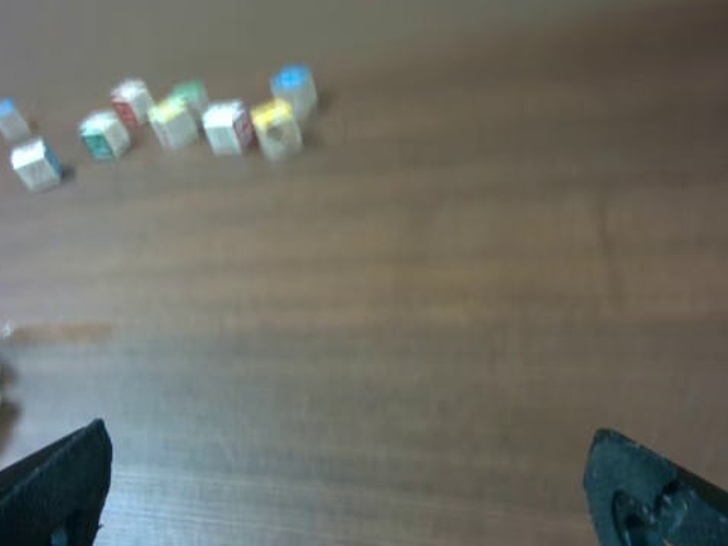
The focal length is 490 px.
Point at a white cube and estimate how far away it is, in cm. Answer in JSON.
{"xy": [226, 123], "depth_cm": 42.3}
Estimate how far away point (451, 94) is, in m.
0.427
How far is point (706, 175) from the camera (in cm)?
28.8
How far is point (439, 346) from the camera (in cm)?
24.3
